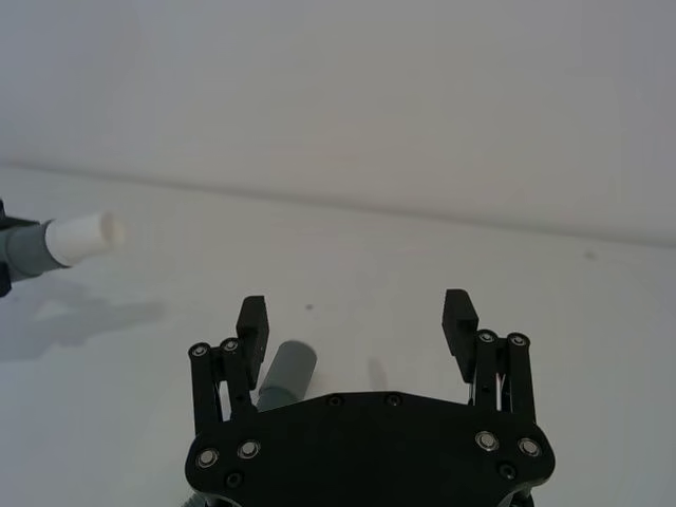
Is distance camera to the surface at (x=125, y=375) smaller than 130 mm?
[a] No [b] Yes
a
Taking the surface at (x=352, y=344) as the closer one, how much farther is the surface at (x=364, y=75)?
[a] 29 mm [b] 118 mm [c] 46 mm [d] 74 mm
d
Depth to the surface at (x=479, y=16), please.
[a] 312 mm [b] 683 mm
a
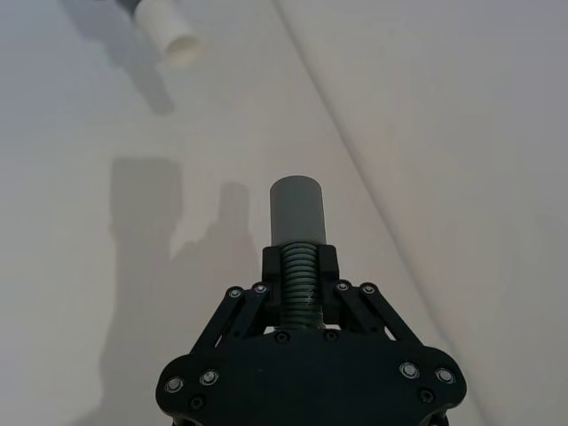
Is distance camera to the surface at (x=505, y=127) smaller than 200 mm?
[a] No [b] Yes
a
Taking the surface at (x=335, y=272) as the closer one, how much farther is the surface at (x=122, y=64)?
[a] 144 mm [b] 81 mm
a
Depth to the surface at (x=340, y=367), please.
[a] 102 mm [b] 200 mm [c] 389 mm
a
